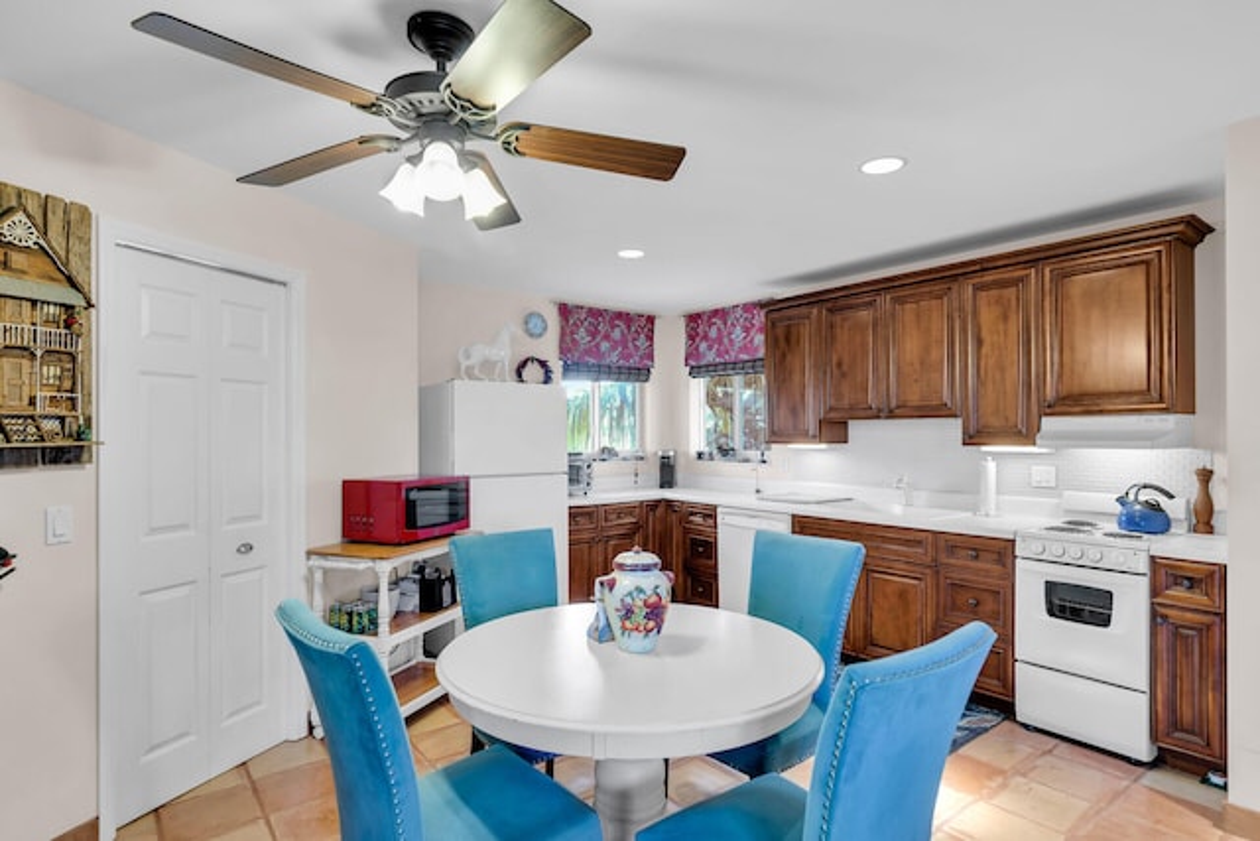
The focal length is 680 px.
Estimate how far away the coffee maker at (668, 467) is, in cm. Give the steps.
Edge pixels: (667, 450), (667, 488)
Actual size ≈ 32.0 cm
Size in pixels = 488 - 450 = 38 px
Distance = focal length * actual size / size in pixels = 680 * 32.0 / 38 = 572.6 cm
